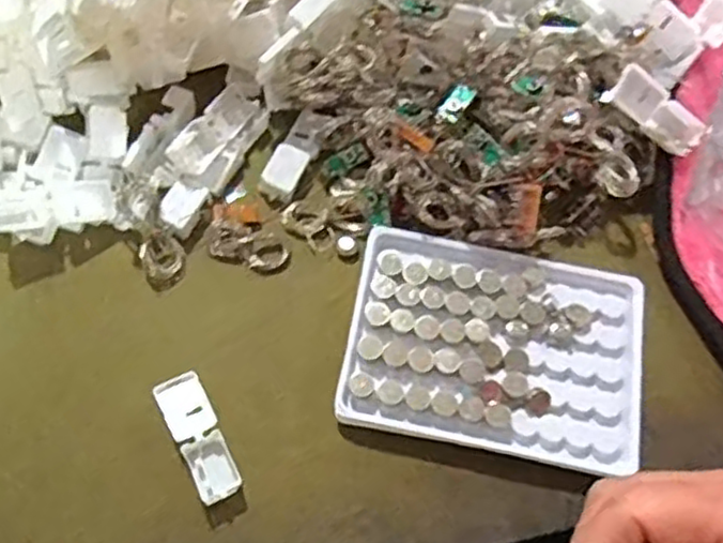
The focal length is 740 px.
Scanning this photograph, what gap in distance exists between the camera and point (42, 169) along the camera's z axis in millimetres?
348

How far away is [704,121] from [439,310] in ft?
0.59

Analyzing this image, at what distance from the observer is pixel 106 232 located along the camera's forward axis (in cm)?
35.7

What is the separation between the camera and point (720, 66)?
393mm

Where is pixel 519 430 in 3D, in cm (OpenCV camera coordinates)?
(6.7, 6.8, 32.1)

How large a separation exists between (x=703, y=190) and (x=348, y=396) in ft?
0.70

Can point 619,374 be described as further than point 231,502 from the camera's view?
Yes

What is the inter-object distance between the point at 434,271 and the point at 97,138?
6.76 inches

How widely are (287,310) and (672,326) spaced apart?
0.18 metres

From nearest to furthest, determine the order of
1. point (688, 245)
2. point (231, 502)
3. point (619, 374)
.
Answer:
point (231, 502)
point (619, 374)
point (688, 245)

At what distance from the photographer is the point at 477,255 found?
0.36 meters

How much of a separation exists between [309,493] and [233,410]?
4.9cm

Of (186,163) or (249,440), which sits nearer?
(249,440)

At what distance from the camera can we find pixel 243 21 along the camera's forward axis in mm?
364

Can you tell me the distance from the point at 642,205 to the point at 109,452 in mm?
284

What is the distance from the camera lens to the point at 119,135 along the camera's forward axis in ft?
1.15

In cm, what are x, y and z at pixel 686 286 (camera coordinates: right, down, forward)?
(15.5, 0.7, 36.4)

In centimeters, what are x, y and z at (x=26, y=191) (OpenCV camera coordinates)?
(-15.8, -3.8, 34.3)

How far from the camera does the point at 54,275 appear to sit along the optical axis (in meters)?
0.35

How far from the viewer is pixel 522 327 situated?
0.34m

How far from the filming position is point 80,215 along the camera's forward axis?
347mm

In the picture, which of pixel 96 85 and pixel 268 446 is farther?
pixel 96 85

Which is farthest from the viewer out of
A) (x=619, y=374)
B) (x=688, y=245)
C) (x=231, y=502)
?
(x=688, y=245)
